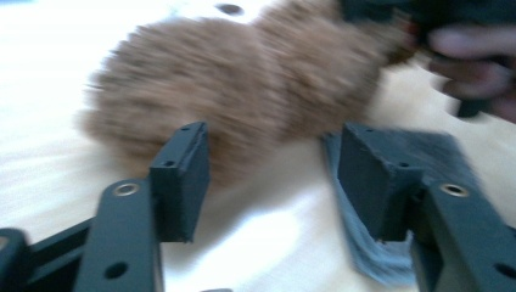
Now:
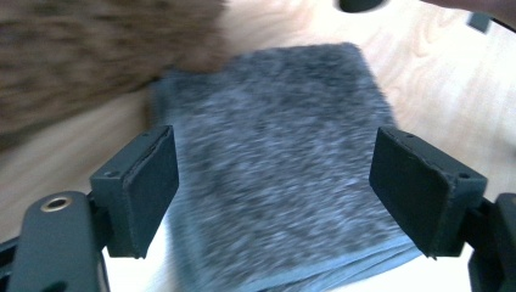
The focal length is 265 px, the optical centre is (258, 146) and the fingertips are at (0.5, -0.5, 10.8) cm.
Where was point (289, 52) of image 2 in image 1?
[409, 133]
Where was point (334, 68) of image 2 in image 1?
[437, 147]
